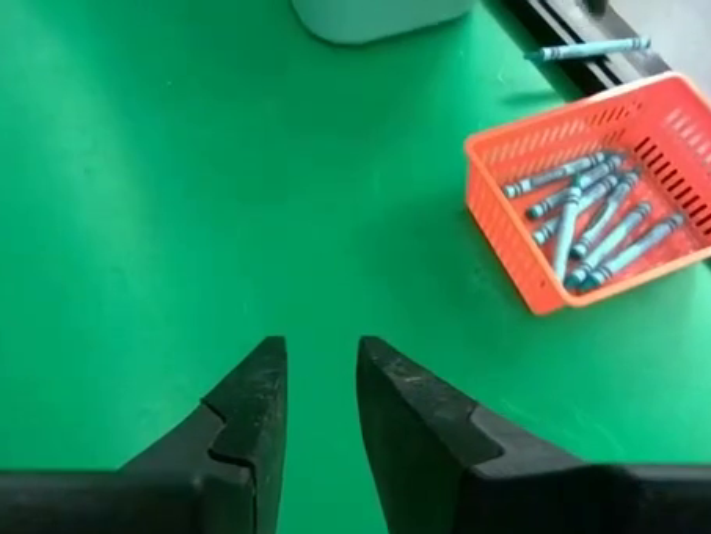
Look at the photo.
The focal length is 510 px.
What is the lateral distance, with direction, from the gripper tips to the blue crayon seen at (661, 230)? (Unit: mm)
226 millimetres to the right
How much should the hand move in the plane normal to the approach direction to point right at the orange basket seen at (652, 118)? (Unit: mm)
230 millimetres to the right, then 38 millimetres up
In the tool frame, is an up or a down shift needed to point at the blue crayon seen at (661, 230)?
down
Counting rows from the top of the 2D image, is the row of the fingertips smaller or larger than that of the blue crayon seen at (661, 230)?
larger
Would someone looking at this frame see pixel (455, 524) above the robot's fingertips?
no
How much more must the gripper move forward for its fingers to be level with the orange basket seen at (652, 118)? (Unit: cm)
25.0 centimetres
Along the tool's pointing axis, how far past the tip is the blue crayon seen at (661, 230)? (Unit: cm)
21.2 centimetres
